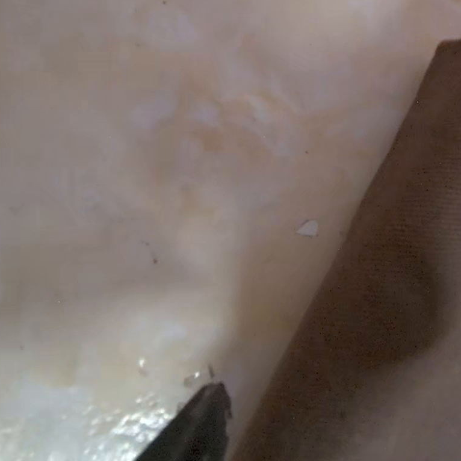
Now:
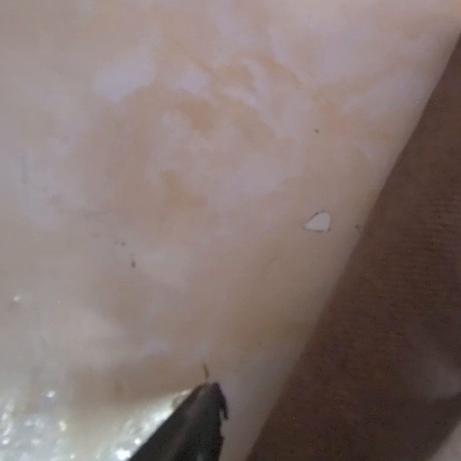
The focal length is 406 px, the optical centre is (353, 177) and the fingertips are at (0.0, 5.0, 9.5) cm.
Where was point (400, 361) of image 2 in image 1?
[373, 339]
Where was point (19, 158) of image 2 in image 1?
[68, 174]
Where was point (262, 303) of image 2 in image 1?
[261, 297]
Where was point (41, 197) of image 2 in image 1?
[84, 205]
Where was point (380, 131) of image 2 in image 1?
[359, 151]
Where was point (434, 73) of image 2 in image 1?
[405, 103]
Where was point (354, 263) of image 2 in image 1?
[337, 263]
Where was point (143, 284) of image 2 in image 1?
[163, 278]
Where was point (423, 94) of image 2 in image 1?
[396, 120]
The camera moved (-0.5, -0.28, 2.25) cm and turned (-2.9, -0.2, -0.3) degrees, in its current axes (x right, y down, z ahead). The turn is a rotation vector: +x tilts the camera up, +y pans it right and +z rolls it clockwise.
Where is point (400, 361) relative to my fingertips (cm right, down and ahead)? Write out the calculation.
In image 1: (373, 339)
Lens distortion: small
With the camera's turn undone = (373, 339) rotated by (2.9, 0.2, 0.3) degrees = (373, 316)
Disparity in y = 316 - 361 = -45 px
Pixels from centre = 316 - 177 = 139 px
Depth = (focal length * move down - pixels from centre * move ahead) / disparity = (406 * (-0.28) - 139 * 2.25) / (-45) = (-113.68 - 312.75) / (-45) = -426.43 / (-45) = 9.5 cm
Right of the camera ~ 1.1 cm
Down from the camera ~ 4.0 cm
From the fingertips = (right, down, depth) - fingertips = (1.1, 4.0, 9.5) - (0.0, 5.0, 9.5) = (1.1, -1.0, 0.0) cm
Between the fingers? yes
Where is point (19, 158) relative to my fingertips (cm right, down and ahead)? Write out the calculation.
In image 1: (68, 174)
Lens distortion: small
With the camera's turn undone = (68, 174) rotated by (2.9, 0.2, 0.3) degrees = (70, 152)
Disparity in x = 70 - 19 = 51 px
Pixels from centre = 70 - 353 = -283 px
Depth = (focal length * move right - pixels from centre * move ahead) / disparity = (406 * (-0.5) - (-283) * 2.25) / 51 = (-203 - (-636.75)) / 51 = 433.75 / 51 = 8.5 cm
Right of the camera = (x - centre x) * depth / focal length = (19 - 353) * 8.5 / 406 = -7.0 cm
Down from the camera = (y - centre y) * depth / focal length = (158 - 177) * 8.5 / 406 = -0.4 cm
From the fingertips = (right, down, depth) - fingertips = (-7.0, -0.4, 8.5) - (0.0, 5.0, 9.5) = (-7.0, -5.4, -1.0) cm
Between the fingers? no
